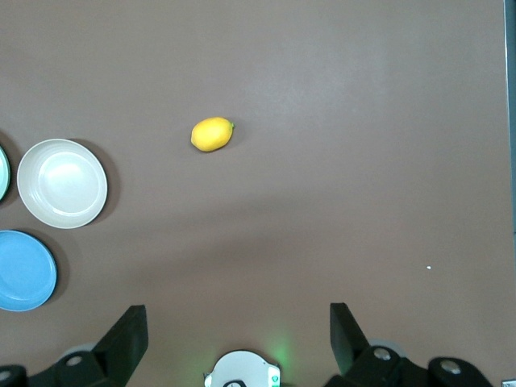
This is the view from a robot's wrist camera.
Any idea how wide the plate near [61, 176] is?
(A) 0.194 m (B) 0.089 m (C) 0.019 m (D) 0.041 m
(A) 0.194 m

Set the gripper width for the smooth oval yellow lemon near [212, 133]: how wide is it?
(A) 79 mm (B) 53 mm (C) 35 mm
(A) 79 mm

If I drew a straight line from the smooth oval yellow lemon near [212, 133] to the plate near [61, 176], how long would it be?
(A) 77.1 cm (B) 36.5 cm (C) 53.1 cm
(B) 36.5 cm

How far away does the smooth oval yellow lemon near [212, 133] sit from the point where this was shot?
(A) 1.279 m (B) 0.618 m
(B) 0.618 m

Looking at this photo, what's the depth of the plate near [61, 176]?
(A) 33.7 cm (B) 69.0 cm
(B) 69.0 cm

